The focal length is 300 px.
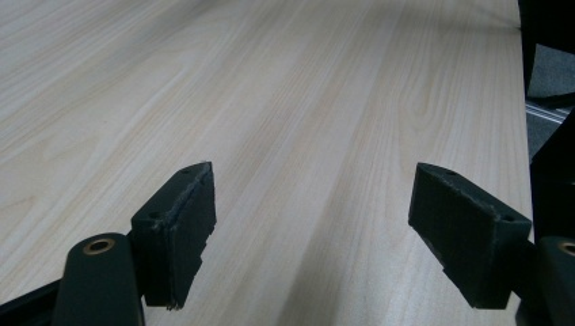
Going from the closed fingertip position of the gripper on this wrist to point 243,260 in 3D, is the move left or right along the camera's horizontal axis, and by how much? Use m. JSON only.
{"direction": "left", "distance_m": 0.030}

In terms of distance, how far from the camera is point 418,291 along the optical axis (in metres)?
0.13

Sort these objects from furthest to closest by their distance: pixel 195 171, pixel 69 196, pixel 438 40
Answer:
pixel 438 40, pixel 69 196, pixel 195 171

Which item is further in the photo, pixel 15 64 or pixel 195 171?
pixel 15 64

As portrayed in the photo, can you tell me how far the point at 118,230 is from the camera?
0.14m

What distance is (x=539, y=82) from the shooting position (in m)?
1.27

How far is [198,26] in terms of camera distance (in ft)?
0.76

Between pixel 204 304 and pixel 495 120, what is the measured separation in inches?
8.34

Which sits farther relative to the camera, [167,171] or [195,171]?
[167,171]

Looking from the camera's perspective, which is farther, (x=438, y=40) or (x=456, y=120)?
(x=438, y=40)

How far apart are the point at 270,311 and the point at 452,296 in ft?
0.27

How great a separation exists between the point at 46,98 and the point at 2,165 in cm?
4.8

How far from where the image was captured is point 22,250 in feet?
0.42

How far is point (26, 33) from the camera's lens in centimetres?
20.9

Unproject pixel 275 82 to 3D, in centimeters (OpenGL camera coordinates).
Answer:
(-0.8, 5.6, -20.2)

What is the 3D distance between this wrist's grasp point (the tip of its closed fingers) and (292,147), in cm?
6.2

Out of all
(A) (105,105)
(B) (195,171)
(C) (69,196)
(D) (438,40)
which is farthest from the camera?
(D) (438,40)

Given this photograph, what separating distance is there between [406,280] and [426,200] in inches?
2.44

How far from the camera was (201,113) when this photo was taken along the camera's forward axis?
0.18m

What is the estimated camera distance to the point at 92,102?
0.587 feet

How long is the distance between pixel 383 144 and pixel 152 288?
0.489ft

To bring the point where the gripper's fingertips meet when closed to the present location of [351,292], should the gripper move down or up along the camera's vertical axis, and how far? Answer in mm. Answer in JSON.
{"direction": "down", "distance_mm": 50}

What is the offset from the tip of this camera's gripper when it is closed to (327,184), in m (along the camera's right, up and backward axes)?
(0.012, -0.004, -0.047)

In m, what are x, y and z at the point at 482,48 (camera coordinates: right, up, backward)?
(0.163, 0.097, -0.245)

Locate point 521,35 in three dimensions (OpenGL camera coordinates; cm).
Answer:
(21.1, 11.5, -26.3)

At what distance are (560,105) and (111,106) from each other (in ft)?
5.02

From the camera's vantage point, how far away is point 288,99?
0.635 ft
